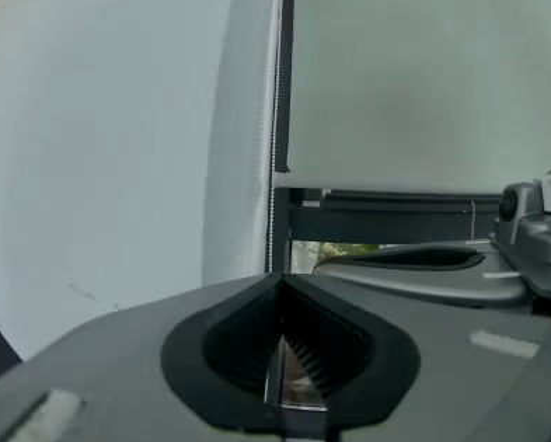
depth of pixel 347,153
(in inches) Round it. 11
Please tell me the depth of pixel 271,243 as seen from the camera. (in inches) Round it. 14
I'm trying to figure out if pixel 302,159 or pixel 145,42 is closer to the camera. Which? pixel 145,42
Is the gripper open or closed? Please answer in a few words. It appears to be closed.
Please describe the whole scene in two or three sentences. A grey device with a black, pointed opening fills the lower part of the view, and another grey mechanical part is visible at the right. Behind it, a smooth pale surface occupies the left side, while a flat, pale panel hangs at the upper right beside a dark frame. A beaded chain runs vertically between them, and a little greenery is visible through a gap below the panel.
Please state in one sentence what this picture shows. The picture shows a close view past a grey and black gripper towards a large pale surface, a beaded chain and a pale panel that resembles a window blind.
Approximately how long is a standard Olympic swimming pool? A standard Olympic swimming pool is 50 metres long.
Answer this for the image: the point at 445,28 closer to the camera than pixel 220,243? no
